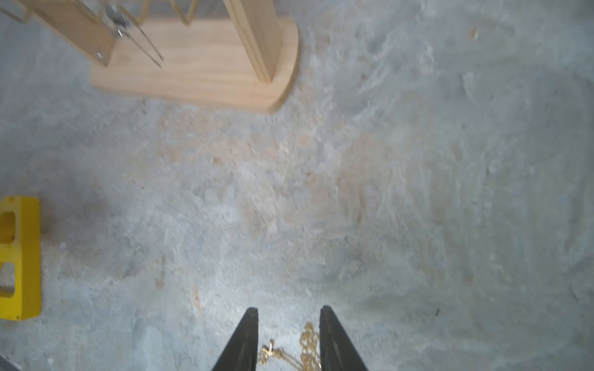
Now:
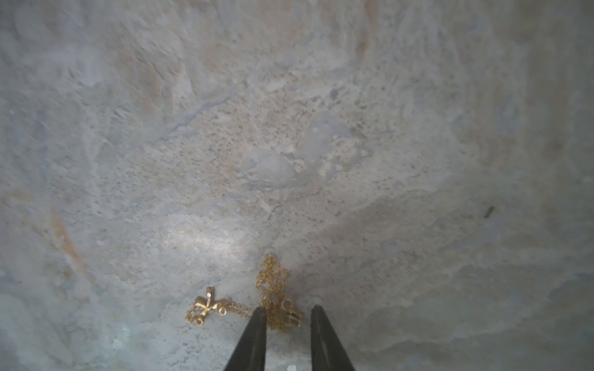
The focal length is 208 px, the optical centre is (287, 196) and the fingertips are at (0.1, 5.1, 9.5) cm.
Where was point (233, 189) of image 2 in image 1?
[291, 280]
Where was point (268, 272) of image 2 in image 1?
[306, 333]
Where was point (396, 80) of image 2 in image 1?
[377, 235]
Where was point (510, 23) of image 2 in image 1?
[430, 215]
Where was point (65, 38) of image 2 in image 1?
[224, 202]
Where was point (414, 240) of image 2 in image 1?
[394, 324]
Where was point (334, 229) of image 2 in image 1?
[347, 311]
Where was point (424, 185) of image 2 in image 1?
[397, 291]
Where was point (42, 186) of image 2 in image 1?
[193, 267]
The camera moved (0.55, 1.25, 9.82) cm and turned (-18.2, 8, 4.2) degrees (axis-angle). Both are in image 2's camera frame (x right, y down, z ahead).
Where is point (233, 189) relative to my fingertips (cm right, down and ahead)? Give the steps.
Match in image 1: (291, 280)
Lens distortion: small
Corrected for the turn = (291, 280) rotated by (18.2, -8, -4.2) degrees = (266, 211)
Disparity in x = 266 - 233 = 33 px
Pixels from centre = 266 - 287 = -21 px
Depth = (focal length * move right - pixels from centre * move ahead) / disparity = (208 * 0.55 - (-21) * 9.82) / 33 = (114.4 - (-206.22)) / 33 = 320.62 / 33 = 9.7 cm
Right of the camera = (x - centre x) * depth / focal length = (233 - 287) * 9.7 / 208 = -2.5 cm
Down from the camera = (y - centre y) * depth / focal length = (189 - 196) * 9.7 / 208 = -0.3 cm
Offset = (right, down, depth) - fingertips = (-2.5, -0.3, 9.7) - (0.1, 5.1, 9.5) = (-2.6, -5.4, 0.2) cm
Is that point where the fingertips would close? no
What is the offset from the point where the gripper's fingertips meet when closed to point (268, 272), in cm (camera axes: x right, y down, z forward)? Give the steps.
Match in image 1: (306, 333)
Lens distortion: small, but non-square pixels can throw off triangulation
Estimated depth: about 10.1 cm
Right of the camera: about -1.0 cm
Down from the camera: about 3.4 cm
Offset = (right, down, depth) - fingertips = (-1.0, 3.4, 10.1) - (0.1, 5.1, 9.5) = (-1.1, -1.7, 0.6) cm
Is that point where the fingertips would close? maybe
